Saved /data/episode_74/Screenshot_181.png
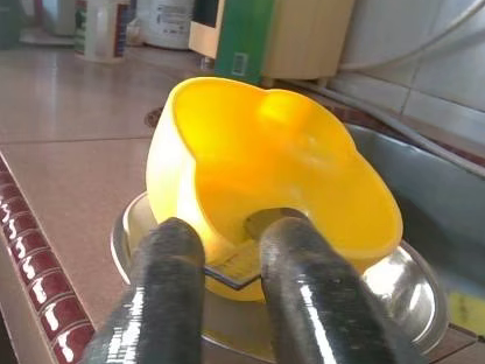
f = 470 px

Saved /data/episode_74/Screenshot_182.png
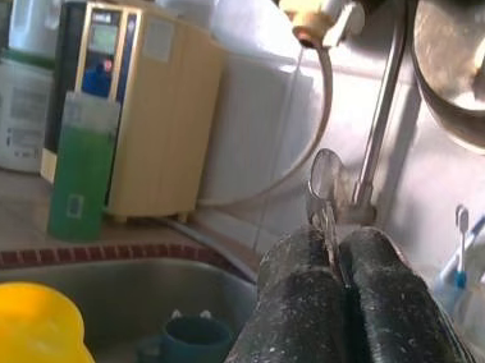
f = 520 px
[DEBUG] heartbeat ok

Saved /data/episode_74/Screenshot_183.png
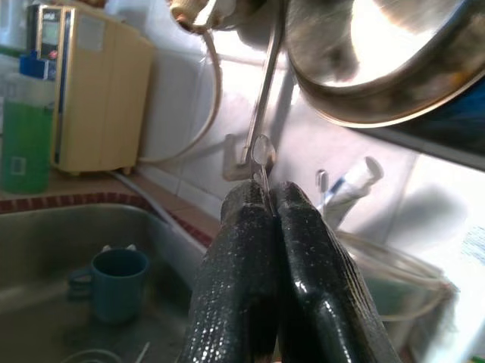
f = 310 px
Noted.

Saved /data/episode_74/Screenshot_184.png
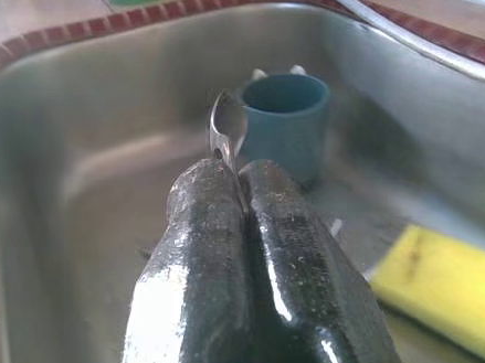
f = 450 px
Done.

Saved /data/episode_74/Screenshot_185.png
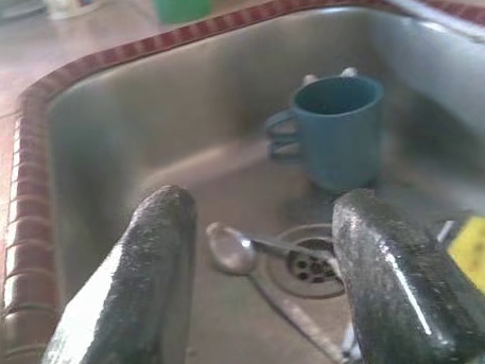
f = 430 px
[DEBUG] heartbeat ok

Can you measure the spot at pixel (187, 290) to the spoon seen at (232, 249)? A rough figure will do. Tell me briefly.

It's about 32 cm.

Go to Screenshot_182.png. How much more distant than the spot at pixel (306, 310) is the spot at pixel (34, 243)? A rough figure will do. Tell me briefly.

Roughly 54 cm farther from the camera.

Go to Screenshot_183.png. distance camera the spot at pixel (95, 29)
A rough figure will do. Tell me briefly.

The spot at pixel (95, 29) sits about 50 cm away.

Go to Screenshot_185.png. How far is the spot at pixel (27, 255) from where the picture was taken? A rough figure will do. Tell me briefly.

Approximately 18 cm.

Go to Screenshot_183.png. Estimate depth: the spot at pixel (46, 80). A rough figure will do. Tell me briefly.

I'd estimate 45 cm.

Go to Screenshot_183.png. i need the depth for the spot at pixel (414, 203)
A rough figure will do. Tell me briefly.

It's 37 cm away.

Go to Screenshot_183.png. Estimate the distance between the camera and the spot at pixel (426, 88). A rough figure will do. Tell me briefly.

Somewhere near 30 cm.

